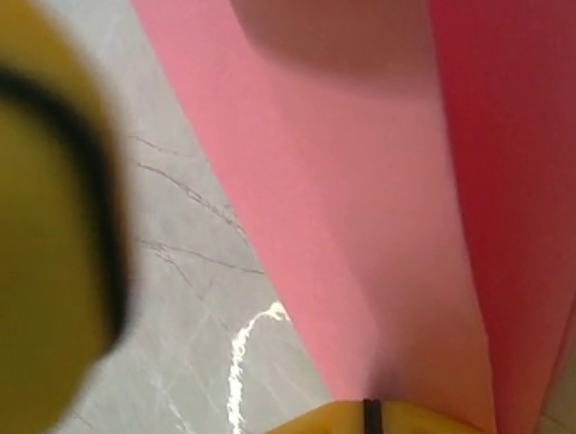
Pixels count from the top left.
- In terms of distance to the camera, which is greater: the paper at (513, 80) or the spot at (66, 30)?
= spot at (66, 30)
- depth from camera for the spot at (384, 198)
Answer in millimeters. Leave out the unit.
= 77
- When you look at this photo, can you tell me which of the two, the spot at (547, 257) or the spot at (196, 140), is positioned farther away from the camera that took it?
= spot at (196, 140)
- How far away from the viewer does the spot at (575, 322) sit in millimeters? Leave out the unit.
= 67
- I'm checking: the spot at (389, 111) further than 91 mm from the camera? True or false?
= False
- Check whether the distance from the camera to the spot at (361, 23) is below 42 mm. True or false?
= False
